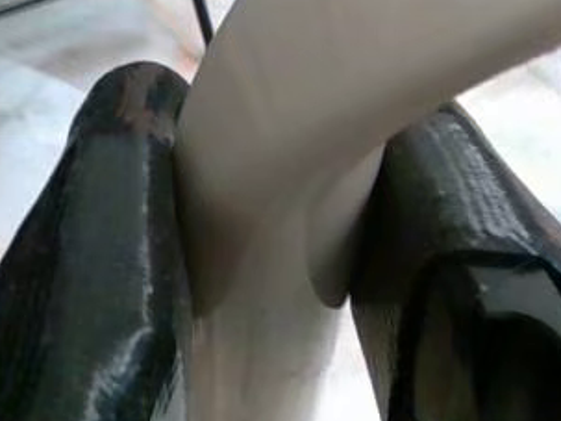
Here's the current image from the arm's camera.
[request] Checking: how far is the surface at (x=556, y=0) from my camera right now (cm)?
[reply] Looks like 7.4 cm.
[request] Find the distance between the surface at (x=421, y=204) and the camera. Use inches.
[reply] The camera is 2.6 in from the surface at (x=421, y=204).
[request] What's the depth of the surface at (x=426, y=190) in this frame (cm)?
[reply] The camera is 6.7 cm from the surface at (x=426, y=190).
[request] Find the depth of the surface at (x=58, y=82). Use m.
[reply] 1.115 m.
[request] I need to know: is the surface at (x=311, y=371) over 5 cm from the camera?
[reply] yep
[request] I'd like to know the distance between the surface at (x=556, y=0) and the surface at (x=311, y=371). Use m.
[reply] About 0.052 m.
